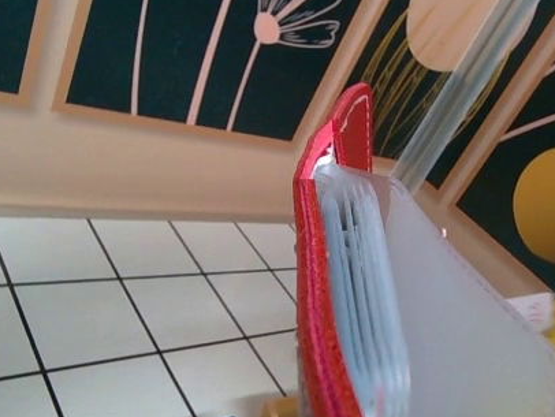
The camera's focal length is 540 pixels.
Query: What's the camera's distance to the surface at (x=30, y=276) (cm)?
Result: roughly 51.3cm
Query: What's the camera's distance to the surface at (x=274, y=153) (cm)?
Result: roughly 77.4cm
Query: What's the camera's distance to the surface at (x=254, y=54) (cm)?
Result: roughly 66.0cm
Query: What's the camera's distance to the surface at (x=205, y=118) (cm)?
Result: roughly 67.9cm
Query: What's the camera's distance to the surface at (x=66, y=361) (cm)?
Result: roughly 45.0cm
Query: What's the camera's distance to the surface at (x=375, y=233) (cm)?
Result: roughly 7.8cm
